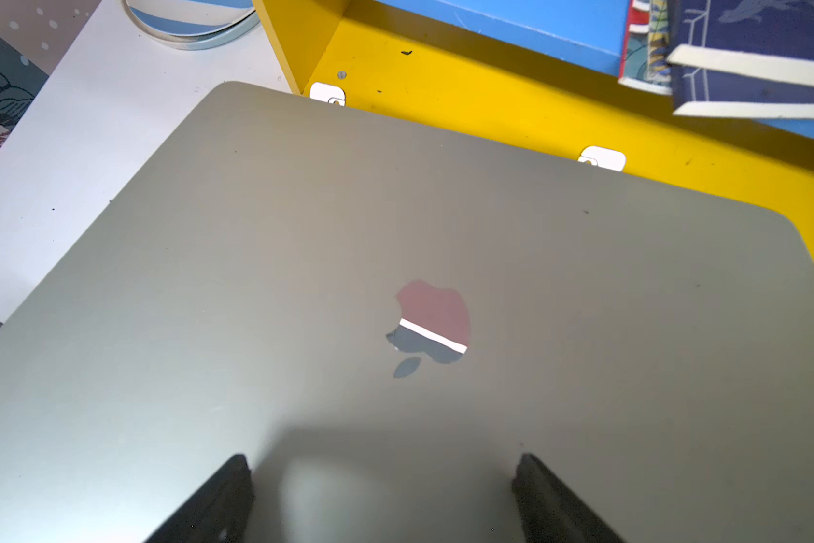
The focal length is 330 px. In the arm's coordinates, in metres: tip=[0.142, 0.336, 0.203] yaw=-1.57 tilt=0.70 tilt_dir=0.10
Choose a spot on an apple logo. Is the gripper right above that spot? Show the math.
Apple logo: at (434, 329)
Spot straight below the gripper: (384, 471)
Error right in the picture ≈ 0.017 m
Error up in the picture ≈ 0.040 m
Picture right, in the arm's axes = (cos(yaw), sin(yaw)) = (cos(-1.57), sin(-1.57)) = (0.001, -1.000)
Picture up, in the arm's axes = (-sin(yaw), cos(yaw)) = (1.000, 0.001)
Move = error right × picture right + error up × picture up = 0.017 × (0.001, -1.000) + 0.040 × (1.000, 0.001) = (0.040, -0.017) m
Goal = tip + move = (0.142, 0.336) + (0.040, -0.017) = (0.182, 0.319) m
Distance to move = √(0.040² + (-0.017)²) = 0.043 m
Lined up (within 0.02 m)? 0.043 ≥ 0.02, so no
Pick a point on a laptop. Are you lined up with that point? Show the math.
Laptop: at (379, 303)
Spot straight below the gripper: (384, 471)
Error right in the picture ≈ -0.003 m
Error up in the picture ≈ 0.050 m
Picture right, in the arm's axes = (cos(yaw), sin(yaw)) = (cos(-1.57), sin(-1.57)) = (0.001, -1.000)
Picture up, in the arm's axes = (-sin(yaw), cos(yaw)) = (1.000, 0.001)
Move = error right × picture right + error up × picture up = -0.003 × (0.001, -1.000) + 0.050 × (1.000, 0.001) = (0.050, 0.003) m
Goal = tip + move = (0.142, 0.336) + (0.050, 0.003) = (0.192, 0.339) m
Distance to move = √(0.050² + 0.003²) = 0.050 m
Lined up (within 0.02 m)? 0.050 ≥ 0.02, so no
